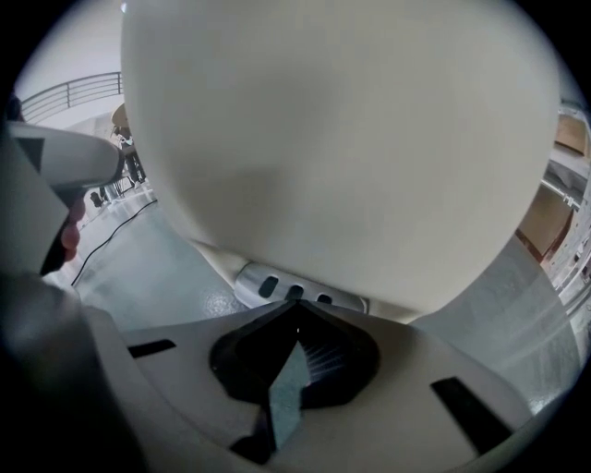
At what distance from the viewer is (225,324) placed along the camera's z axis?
0.214 ft

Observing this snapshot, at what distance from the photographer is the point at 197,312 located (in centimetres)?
17.8

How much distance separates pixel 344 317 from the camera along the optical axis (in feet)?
0.26

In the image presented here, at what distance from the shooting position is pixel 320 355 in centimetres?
7.6

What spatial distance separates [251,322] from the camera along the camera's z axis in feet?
0.23

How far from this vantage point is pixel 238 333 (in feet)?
0.19

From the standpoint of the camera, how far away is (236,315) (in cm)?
7.9

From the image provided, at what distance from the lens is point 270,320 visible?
0.08 m
